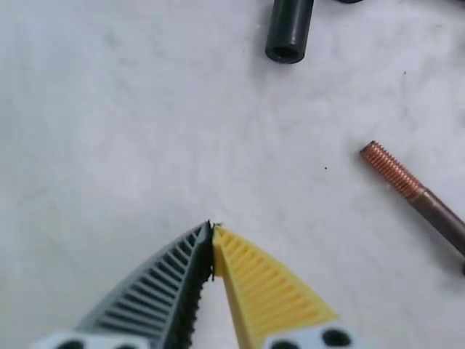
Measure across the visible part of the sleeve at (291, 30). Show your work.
Real size ≈ 1.7 cm
Edge pixels: (269, 26), (307, 33)
Size in pixels = √((307 − 269)² + (33 − 26)²) = 39 px
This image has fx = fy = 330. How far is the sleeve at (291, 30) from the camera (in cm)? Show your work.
Depth = focal length × real size ÷ size in pixels = 330 × 1.7 ÷ 39 = 14.4 cm
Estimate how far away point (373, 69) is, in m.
0.155
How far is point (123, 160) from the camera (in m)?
0.153
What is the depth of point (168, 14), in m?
0.165
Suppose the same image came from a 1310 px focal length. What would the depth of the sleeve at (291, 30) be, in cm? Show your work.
Depth = focal length × real size ÷ size in pixels = 1310 × 1.7 ÷ 39 = 57.1 cm
